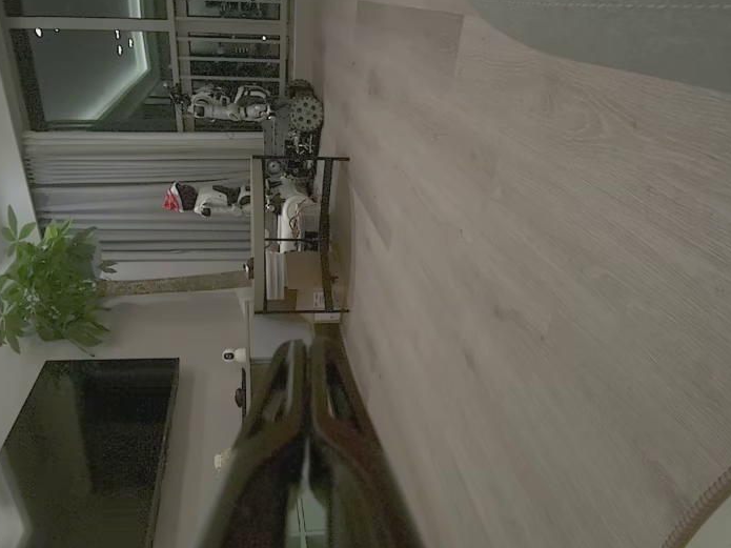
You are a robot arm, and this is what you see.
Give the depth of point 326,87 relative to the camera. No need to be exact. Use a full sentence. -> The z-distance from the camera to point 326,87 is 3.0 metres.
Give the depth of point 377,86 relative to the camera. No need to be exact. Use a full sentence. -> The z-distance from the camera to point 377,86 is 1.9 metres.
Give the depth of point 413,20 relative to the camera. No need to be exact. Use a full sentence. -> The z-distance from the camera to point 413,20 is 1.5 metres.
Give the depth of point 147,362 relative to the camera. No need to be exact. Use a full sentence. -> The z-distance from the camera to point 147,362 is 2.7 metres.
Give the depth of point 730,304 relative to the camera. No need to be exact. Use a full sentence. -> The z-distance from the camera to point 730,304 is 0.6 metres.
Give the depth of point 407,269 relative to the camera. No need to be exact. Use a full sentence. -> The z-distance from the camera to point 407,269 is 1.6 metres.
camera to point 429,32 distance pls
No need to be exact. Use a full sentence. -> Along the camera's viewing axis, point 429,32 is 1.4 metres out.
